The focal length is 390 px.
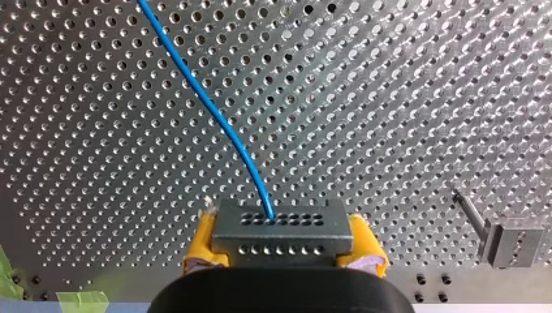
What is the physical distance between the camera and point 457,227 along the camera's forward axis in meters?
0.446

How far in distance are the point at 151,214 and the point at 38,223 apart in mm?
146

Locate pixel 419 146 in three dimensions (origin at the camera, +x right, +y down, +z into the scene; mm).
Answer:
(145, -21, 400)

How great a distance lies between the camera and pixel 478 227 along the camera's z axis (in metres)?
0.377

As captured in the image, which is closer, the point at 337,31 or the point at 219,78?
the point at 337,31

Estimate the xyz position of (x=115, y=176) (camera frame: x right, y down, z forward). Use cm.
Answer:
(-18.3, 1.0, 44.3)

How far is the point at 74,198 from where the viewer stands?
0.459m

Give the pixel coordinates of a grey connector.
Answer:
(280, 230)

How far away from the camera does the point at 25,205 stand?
0.471 m

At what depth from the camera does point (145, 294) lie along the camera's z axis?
527 millimetres

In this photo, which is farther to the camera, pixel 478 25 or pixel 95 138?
pixel 95 138

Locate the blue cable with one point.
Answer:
(207, 101)

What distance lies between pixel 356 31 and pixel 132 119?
0.238 metres

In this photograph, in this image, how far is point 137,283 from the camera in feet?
1.702

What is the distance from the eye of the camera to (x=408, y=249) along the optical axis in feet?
1.528

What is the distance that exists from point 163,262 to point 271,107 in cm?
25.3

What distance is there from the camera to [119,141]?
41.9cm

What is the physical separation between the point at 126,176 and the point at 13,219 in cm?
16.8

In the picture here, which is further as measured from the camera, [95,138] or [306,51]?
[95,138]
